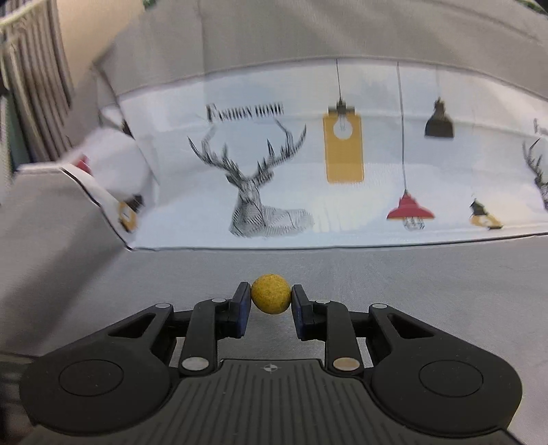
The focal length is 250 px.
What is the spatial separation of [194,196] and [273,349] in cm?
29.6

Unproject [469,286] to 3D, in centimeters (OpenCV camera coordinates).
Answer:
(23.8, 6.8, 23.4)

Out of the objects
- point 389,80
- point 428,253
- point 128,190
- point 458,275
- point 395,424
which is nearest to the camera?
point 395,424

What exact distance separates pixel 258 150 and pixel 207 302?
0.342 metres

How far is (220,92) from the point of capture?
0.371 m

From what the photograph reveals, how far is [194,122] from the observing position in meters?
0.387

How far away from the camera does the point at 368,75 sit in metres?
0.318

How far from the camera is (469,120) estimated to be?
0.298 meters

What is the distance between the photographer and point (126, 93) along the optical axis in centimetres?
36.7

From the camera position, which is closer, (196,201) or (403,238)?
(403,238)

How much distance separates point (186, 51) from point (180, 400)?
0.475 m

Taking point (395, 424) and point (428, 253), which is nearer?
point (395, 424)

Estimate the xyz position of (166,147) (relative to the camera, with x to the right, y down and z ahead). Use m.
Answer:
(-0.179, -0.140, 0.396)

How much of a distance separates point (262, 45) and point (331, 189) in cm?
25.9

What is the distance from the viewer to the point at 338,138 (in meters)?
0.372

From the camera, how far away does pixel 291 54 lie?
0.329m

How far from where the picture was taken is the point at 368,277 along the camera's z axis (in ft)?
0.921

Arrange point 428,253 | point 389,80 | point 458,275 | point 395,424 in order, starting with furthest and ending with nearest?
point 389,80, point 428,253, point 458,275, point 395,424

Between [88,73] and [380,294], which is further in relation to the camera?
[88,73]

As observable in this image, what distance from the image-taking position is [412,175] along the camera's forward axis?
360mm

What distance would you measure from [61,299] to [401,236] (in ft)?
1.544

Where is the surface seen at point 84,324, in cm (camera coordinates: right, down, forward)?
(-25.6, 13.0, 26.4)

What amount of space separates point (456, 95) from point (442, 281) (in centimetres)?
29.4
